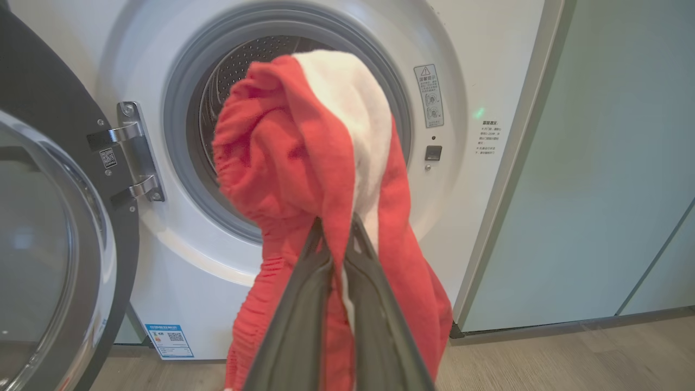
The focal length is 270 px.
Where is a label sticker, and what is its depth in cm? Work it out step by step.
Position in the image: (425, 72)
Endpoints: (424, 65), (436, 126)
Size in the image = sqrt((436 - 424)^2 + (126 - 65)^2) = 62 px
Real size: about 7.9 cm
Distance = focal length * real size / size in the image = 270 * 7.9 / 62 = 34.4 cm
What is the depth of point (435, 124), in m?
0.360
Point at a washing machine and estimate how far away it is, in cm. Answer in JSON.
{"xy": [124, 68], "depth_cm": 30.5}
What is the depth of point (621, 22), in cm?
30.8
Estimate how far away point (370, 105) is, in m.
0.097
